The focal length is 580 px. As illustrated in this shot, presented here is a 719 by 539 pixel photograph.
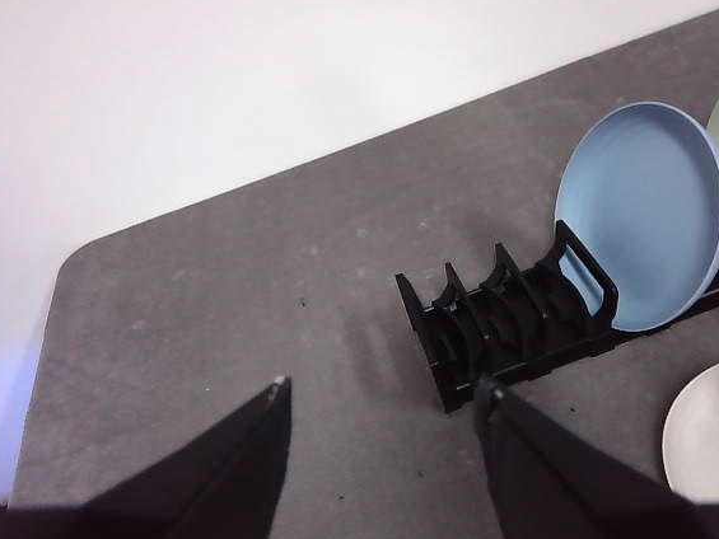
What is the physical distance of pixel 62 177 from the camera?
821 millimetres

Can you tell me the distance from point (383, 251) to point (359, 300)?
7.9 centimetres

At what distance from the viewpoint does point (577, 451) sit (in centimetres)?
9.2

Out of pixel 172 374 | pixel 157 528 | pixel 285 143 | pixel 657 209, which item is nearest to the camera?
pixel 157 528

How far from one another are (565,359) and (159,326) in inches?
18.83

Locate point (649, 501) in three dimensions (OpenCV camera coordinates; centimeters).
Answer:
(3.9, 3.1, 7.6)

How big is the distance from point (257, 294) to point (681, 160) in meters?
0.476

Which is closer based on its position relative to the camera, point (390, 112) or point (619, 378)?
point (619, 378)

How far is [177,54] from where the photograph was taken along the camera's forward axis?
2.447ft

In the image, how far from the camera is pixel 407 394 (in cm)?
56.1

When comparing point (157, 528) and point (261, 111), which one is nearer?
point (157, 528)

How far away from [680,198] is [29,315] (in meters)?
0.934

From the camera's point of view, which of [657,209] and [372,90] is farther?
[372,90]

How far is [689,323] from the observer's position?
528mm

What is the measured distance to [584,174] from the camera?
0.571 m

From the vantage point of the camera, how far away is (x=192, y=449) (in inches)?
3.80

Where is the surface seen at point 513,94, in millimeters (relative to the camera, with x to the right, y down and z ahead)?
(229, -260, 856)

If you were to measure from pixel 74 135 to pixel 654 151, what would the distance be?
69.9 centimetres

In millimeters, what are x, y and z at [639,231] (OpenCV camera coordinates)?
(256, -34, 520)

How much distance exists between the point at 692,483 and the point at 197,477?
459mm

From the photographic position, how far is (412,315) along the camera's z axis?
0.529 metres

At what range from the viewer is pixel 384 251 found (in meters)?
0.707

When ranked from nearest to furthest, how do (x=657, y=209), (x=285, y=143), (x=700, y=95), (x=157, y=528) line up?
(x=157, y=528)
(x=657, y=209)
(x=700, y=95)
(x=285, y=143)
